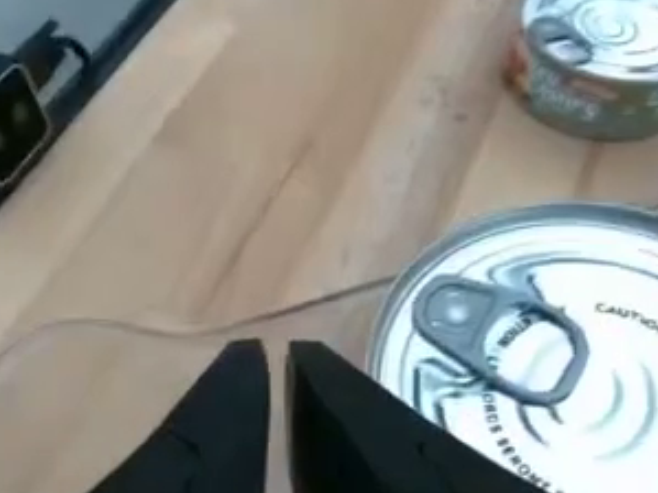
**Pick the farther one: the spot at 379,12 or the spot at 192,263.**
spot at 379,12

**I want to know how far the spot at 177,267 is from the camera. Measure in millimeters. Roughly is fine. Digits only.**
286

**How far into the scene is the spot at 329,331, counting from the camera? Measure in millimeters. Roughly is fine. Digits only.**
272

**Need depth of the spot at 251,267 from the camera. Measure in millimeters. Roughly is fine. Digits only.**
288

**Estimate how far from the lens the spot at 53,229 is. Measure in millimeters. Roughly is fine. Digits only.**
295

